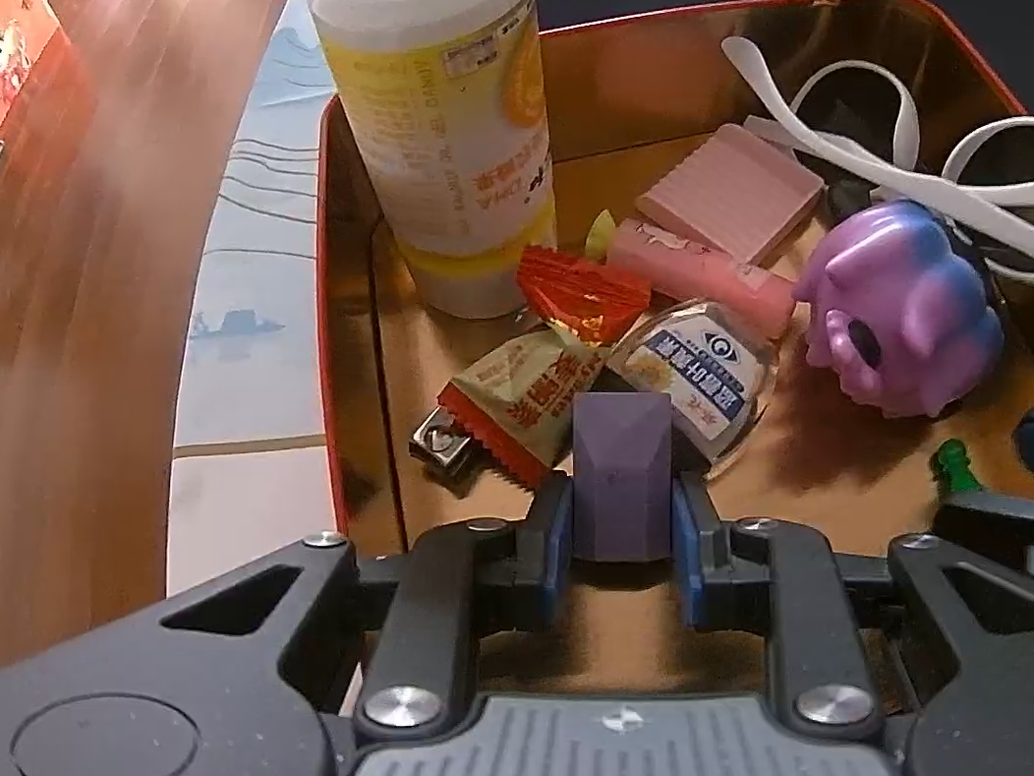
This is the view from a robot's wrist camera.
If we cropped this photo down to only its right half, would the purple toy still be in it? Yes
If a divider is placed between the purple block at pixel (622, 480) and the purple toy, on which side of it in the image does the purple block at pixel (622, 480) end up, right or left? Left
